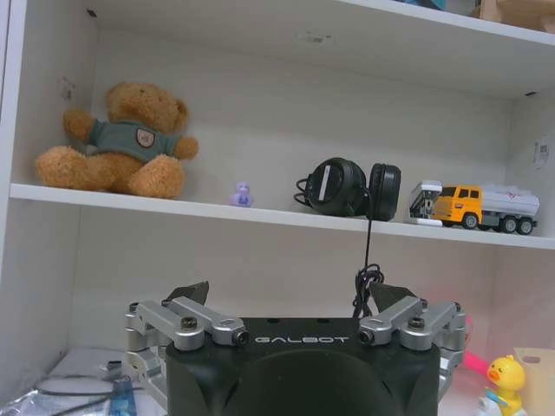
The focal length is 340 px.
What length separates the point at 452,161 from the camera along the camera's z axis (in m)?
0.81

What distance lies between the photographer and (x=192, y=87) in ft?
2.32

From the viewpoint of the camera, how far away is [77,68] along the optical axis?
59.6 cm

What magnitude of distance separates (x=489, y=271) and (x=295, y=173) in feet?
1.78

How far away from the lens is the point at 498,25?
54.9cm

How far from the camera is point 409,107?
2.582ft

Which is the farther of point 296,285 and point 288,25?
point 296,285

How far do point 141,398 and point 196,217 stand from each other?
339 millimetres

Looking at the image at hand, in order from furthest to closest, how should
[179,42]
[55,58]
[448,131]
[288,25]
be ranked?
[448,131] → [179,42] → [288,25] → [55,58]

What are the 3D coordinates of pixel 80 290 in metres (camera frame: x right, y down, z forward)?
(-0.390, 0.162, 0.682)

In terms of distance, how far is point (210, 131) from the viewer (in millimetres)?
717

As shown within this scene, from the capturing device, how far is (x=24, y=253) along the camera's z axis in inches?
19.43

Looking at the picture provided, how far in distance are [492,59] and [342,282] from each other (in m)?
0.53

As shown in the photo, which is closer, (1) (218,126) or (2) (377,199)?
(2) (377,199)

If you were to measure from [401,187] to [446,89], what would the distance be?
0.26 meters

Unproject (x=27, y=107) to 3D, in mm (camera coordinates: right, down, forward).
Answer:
(-336, -141, 461)

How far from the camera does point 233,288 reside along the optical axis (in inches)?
28.80

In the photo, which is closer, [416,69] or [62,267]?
[62,267]

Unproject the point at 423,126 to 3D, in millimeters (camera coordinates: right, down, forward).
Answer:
(355, -198, 795)

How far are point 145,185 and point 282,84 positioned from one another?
1.289 ft

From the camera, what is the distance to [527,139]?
30.78 inches

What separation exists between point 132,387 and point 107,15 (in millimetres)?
662

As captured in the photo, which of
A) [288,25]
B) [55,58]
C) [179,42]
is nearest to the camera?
[55,58]
